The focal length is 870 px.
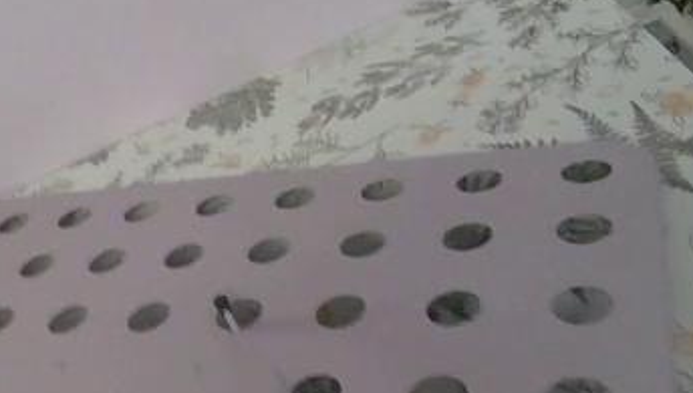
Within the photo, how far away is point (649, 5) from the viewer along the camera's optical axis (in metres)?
0.485

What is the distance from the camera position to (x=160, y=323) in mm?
377

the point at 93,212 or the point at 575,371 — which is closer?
the point at 575,371

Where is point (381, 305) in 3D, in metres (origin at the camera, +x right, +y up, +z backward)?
(0.012, -0.042, -0.337)

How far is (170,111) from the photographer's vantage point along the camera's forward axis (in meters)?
0.512

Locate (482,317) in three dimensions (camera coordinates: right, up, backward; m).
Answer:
(0.047, -0.043, -0.320)

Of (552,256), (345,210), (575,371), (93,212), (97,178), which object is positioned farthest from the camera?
(97,178)

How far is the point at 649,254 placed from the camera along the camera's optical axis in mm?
327

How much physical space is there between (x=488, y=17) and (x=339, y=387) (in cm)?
25.8

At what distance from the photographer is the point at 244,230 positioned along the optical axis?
1.338 feet

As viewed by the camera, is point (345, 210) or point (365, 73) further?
point (365, 73)

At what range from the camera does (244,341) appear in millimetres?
337

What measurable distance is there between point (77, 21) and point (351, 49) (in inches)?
6.11

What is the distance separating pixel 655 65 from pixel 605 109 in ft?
0.111

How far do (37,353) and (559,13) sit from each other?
0.313m

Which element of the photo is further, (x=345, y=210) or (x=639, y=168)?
(x=345, y=210)

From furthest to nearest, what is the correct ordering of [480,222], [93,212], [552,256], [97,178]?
[97,178], [93,212], [480,222], [552,256]

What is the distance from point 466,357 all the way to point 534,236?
0.223 ft

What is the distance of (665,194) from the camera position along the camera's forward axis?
380 mm

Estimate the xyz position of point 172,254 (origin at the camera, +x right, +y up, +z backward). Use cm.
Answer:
(-8.5, -2.8, -41.0)

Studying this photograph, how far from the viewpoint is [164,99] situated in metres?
0.505

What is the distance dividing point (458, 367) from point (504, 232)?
74 millimetres

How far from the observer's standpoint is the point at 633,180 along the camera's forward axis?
37.0 centimetres
